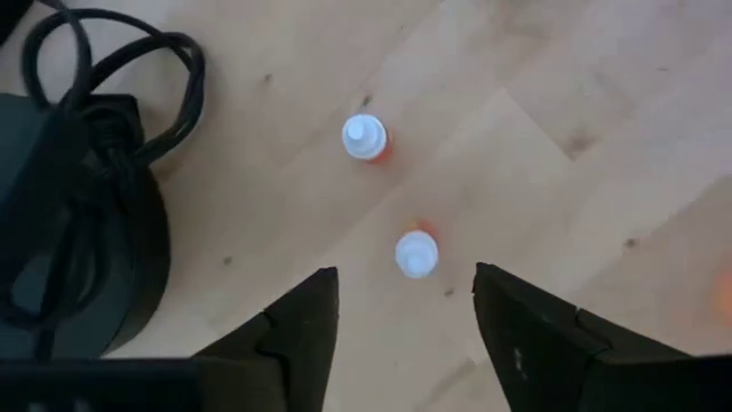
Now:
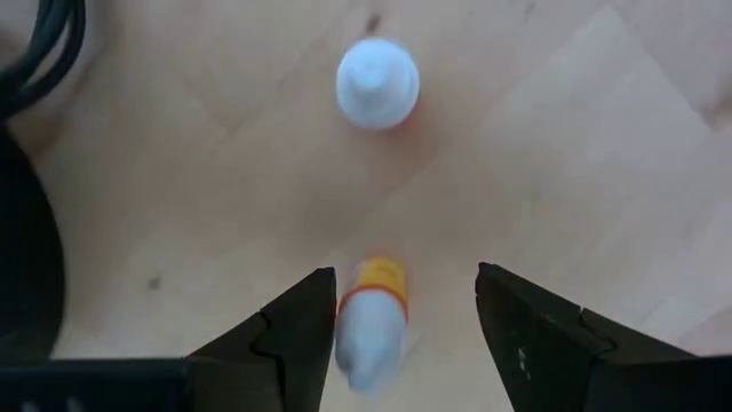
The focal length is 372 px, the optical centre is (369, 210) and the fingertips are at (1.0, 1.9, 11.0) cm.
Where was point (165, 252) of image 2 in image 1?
[237, 240]
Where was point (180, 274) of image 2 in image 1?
[246, 255]
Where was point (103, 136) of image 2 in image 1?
[205, 168]
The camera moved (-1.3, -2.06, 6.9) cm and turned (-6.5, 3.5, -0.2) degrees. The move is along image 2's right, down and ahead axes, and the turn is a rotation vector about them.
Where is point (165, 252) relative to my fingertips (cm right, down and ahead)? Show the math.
In image 1: (237, 240)
Lens distortion: small
Corrected for the turn = (237, 240) rotated by (6.5, -3.5, 0.2) degrees = (211, 197)
Disparity in y = 197 − 252 = -55 px
Pixels from centre = 197 − 210 = -13 px
Depth = (focal length × move down − pixels from centre × move ahead) ÷ disparity = (372 × (-2.06) − (-13) × 6.9) ÷ (-55) = (-766.32 − (-89.7)) ÷ (-55) = -676.62 ÷ (-55) = 12.3 cm
Right of the camera = (x − centre x) × depth ÷ focal length = (165 − 369) × 12.3 ÷ 372 = -6.7 cm
Down from the camera = (y − centre y) × depth ÷ focal length = (252 − 210) × 12.3 ÷ 372 = 1.4 cm
From the fingertips = (right, down, depth) − fingertips = (-6.7, 1.4, 12.3) − (1.0, 1.9, 11.0) = (-7.7, -0.5, 1.3) cm
Is that point where the fingertips would close? no
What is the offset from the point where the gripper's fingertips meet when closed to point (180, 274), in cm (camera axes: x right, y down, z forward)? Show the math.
In image 1: (246, 255)
Lens distortion: small
Corrected for the turn = (246, 255) rotated by (6.5, -3.5, 0.2) degrees = (221, 213)
Disparity in y = 213 − 274 = -61 px
Pixels from centre = 213 − 210 = 3 px
Depth = (focal length × move down − pixels from centre × move ahead) ÷ disparity = (372 × (-2.06) − 3 × 6.9) ÷ (-61) = (-766.32 − 20.7) ÷ (-61) = -787.02 ÷ (-61) = 12.9 cm
Right of the camera = (x − centre x) × depth ÷ focal length = (180 − 369) × 12.9 ÷ 372 = -6.6 cm
Down from the camera = (y − centre y) × depth ÷ focal length = (274 − 210) × 12.9 ÷ 372 = 2.2 cm
From the fingertips = (right, down, depth) − fingertips = (-6.6, 2.2, 12.9) − (1.0, 1.9, 11.0) = (-7.6, 0.3, 1.9) cm
Is that point where the fingertips would close? no
